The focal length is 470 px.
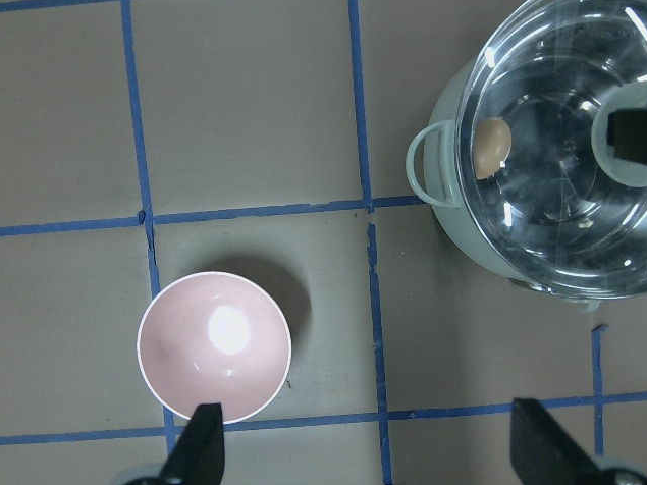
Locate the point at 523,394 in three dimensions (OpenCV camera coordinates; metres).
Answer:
(0.222, 0.170, 0.523)

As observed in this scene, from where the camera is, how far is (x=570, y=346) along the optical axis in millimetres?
518

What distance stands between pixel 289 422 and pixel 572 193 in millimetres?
385

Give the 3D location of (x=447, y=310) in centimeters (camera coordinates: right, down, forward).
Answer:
(13.7, 7.5, 51.8)

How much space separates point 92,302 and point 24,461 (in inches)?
8.07

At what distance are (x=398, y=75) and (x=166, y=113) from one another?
0.251m

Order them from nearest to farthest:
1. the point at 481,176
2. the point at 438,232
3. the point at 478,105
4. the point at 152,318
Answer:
the point at 478,105 < the point at 481,176 < the point at 152,318 < the point at 438,232

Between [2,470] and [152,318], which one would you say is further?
[2,470]

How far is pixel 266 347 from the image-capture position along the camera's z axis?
1.654 ft

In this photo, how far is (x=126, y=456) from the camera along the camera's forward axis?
1.767ft

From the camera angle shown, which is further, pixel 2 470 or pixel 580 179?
pixel 2 470

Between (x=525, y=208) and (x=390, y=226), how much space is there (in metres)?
0.136

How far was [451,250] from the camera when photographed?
1.683 feet

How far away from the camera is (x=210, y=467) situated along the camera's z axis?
0.131 m

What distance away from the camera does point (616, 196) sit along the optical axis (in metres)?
0.453

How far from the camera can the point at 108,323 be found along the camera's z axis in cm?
52.7

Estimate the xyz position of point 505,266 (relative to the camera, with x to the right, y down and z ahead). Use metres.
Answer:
(0.153, 0.020, 0.395)

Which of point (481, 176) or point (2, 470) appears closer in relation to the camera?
point (481, 176)

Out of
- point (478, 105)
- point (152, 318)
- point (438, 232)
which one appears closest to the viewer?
point (478, 105)

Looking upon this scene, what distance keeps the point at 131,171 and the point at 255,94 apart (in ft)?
0.516

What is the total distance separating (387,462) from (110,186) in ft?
1.422

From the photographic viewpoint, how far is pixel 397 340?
52.2 centimetres

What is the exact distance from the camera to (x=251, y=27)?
49.8cm
